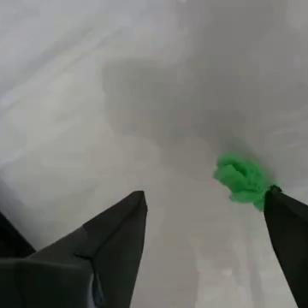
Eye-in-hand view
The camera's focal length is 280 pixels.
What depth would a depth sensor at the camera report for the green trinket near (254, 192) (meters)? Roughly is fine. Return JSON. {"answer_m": 0.12}
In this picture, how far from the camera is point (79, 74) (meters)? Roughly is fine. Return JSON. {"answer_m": 0.11}
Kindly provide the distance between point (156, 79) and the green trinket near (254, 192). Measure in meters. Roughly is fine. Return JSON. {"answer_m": 0.06}
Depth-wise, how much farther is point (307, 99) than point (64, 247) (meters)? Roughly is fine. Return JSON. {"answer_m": 0.04}
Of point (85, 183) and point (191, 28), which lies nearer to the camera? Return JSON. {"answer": "point (191, 28)"}
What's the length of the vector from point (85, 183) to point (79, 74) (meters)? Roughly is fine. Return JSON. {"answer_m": 0.05}
